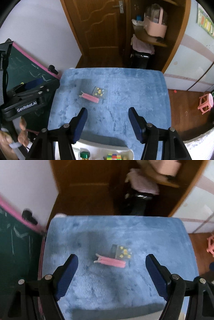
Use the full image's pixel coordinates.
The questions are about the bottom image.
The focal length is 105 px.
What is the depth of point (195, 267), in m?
0.342
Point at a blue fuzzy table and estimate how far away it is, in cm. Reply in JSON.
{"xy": [93, 284], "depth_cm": 29.8}
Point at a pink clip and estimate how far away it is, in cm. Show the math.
Pixel: (110, 262)
Edge pixels: (97, 258), (125, 264)
Apparent size = sqrt((125 - 97)^2 + (264 - 258)^2) = 29 px
True size: about 9.4 cm
Distance = focal length * true size / apparent size = 105 * 9.4 / 29 = 34.0 cm
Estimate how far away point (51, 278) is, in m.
0.068
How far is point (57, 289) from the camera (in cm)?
6.2
